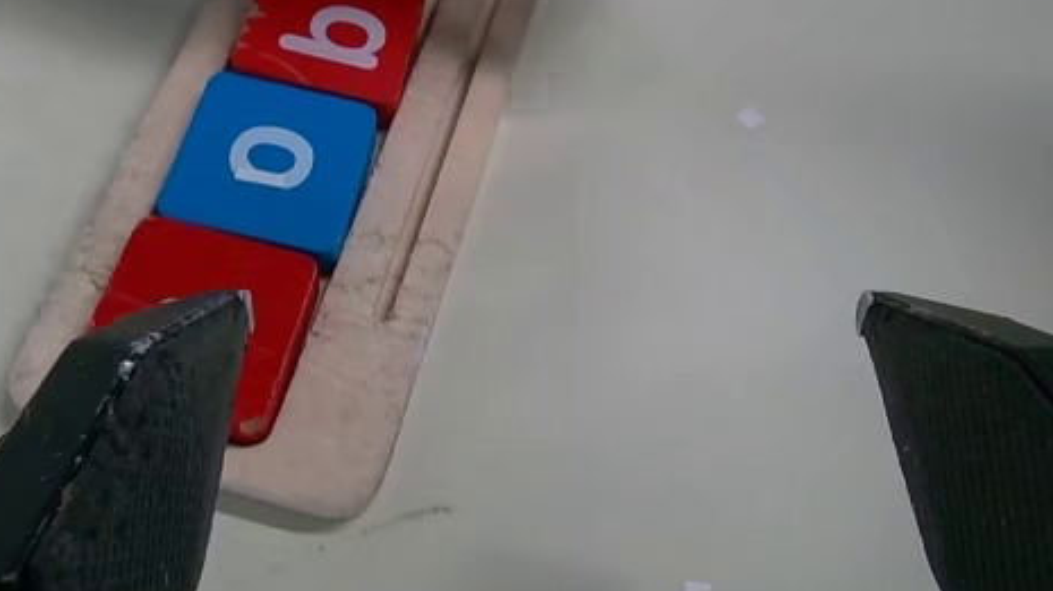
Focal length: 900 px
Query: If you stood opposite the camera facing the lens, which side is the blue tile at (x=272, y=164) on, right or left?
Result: right
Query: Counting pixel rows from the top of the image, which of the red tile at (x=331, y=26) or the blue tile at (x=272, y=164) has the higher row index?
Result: the blue tile
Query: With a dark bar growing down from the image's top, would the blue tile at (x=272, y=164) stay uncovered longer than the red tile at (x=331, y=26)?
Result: yes
